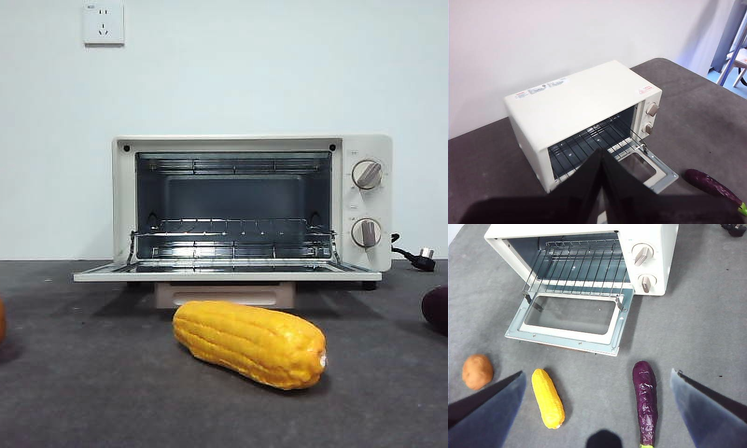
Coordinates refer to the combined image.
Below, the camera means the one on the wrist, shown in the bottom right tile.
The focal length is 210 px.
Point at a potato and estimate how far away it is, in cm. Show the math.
Pixel: (478, 371)
Edge pixels: (467, 358), (486, 384)
Apparent size = √((486 − 467)² + (384 − 358)²) = 32 px
Actual size ≈ 7.8 cm
Distance = focal length × actual size / apparent size = 210 × 7.8 / 32 = 51.2 cm
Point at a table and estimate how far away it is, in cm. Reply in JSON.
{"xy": [710, 340], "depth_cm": 41.2}
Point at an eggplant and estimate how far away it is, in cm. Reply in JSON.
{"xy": [646, 401], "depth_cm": 36.6}
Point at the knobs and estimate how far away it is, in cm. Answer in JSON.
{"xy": [642, 254], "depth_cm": 34.9}
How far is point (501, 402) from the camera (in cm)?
8.2
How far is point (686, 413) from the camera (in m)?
0.091
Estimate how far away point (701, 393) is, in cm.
8.2
